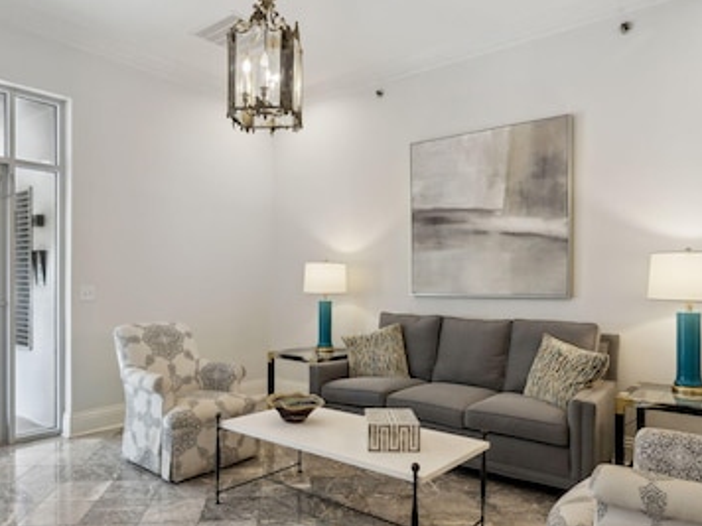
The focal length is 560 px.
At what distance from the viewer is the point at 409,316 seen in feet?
15.4

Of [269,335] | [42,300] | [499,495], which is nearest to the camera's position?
[499,495]

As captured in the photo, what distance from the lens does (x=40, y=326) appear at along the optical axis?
4.28 meters

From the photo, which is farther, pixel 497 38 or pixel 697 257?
pixel 497 38

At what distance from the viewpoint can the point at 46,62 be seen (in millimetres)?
4202

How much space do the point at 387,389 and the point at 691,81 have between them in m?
2.77

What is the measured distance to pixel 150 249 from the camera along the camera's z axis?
4843mm

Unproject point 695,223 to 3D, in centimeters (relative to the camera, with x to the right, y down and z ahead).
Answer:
(214, -23, 365)

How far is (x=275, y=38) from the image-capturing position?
2.60 meters

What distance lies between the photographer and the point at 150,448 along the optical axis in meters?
3.46

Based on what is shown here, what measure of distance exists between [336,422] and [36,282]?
2793 mm

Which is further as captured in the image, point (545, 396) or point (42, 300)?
point (42, 300)

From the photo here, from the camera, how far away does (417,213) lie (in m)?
4.84

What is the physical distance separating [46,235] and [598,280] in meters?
4.15

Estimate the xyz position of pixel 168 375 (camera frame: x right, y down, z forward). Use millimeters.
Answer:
(-1329, 822, 3945)

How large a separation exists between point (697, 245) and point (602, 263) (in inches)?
22.1

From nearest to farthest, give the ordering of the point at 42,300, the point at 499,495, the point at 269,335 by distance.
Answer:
the point at 499,495 < the point at 42,300 < the point at 269,335

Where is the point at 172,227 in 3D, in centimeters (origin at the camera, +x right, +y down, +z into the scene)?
(-162, -30, 501)

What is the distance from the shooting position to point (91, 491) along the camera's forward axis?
3.14 meters

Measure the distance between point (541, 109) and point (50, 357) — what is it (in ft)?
13.8

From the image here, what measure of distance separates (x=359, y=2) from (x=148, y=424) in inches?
125

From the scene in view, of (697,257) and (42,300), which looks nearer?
(697,257)

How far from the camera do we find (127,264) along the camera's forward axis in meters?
4.67
